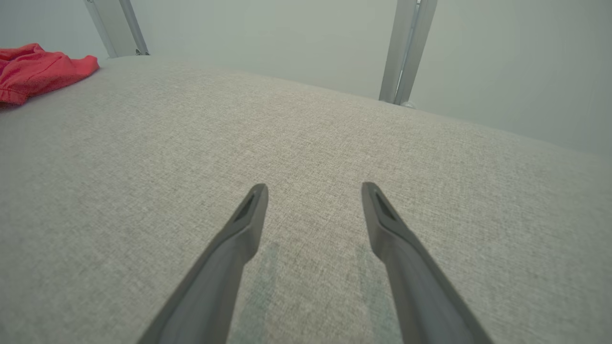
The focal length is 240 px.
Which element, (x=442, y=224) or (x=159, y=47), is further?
(x=159, y=47)

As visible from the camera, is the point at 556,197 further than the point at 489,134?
No

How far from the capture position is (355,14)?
503mm

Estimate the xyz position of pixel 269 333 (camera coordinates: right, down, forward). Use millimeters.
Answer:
(-16, 69, 99)

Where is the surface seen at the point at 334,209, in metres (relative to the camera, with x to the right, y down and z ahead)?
(0.018, 0.024, 0.146)

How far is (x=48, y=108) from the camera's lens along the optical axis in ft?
0.873

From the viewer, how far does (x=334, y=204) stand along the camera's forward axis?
149 mm

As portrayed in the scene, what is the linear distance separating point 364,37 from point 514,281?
1.778ft

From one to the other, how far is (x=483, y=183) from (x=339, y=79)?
506 millimetres

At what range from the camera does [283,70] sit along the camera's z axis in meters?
0.674

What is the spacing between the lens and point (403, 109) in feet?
0.918

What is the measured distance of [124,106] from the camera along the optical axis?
25.9 centimetres

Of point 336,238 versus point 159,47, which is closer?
point 336,238

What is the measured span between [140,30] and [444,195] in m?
1.186

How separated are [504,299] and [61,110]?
1.398ft

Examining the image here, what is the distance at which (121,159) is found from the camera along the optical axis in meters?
0.185

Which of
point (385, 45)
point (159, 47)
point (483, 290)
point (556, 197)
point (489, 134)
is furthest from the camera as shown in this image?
point (159, 47)

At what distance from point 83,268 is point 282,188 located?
11.7cm

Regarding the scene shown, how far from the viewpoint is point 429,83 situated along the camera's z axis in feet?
1.724

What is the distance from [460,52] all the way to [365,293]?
53.7 cm

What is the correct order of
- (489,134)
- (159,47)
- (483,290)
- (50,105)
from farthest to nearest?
(159,47) > (50,105) > (489,134) > (483,290)

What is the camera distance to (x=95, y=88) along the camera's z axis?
0.309 m

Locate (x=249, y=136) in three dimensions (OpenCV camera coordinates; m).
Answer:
(-0.049, -0.030, 0.207)
